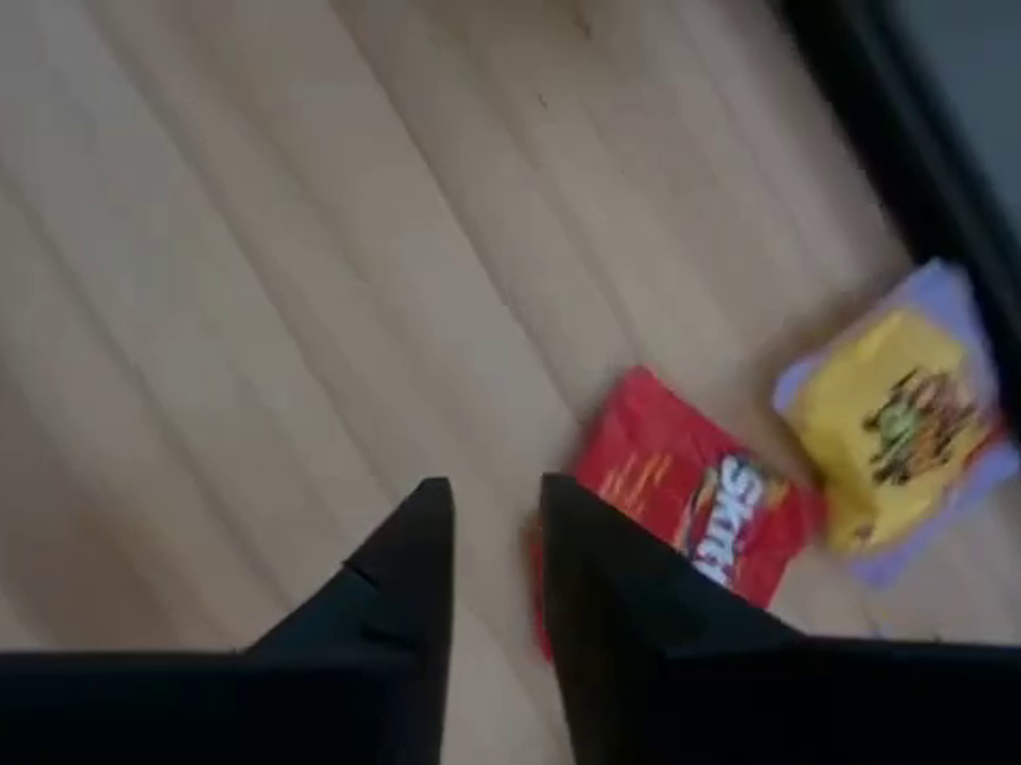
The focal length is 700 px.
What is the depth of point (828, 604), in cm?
20.9
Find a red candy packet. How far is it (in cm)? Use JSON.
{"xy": [664, 466], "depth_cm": 19.5}
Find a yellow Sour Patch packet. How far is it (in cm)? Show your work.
Pixel: (890, 428)
Edge pixels: (860, 333), (923, 520)
Size in the image = √((923 − 860)² + (520 − 333)²) = 197 px
Actual size ≈ 5.9 cm
Distance from the camera = focal length × actual size ÷ size in the image = 700 × 5.9 ÷ 197 = 21.0 cm
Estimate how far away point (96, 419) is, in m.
0.17
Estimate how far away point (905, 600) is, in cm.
21.5
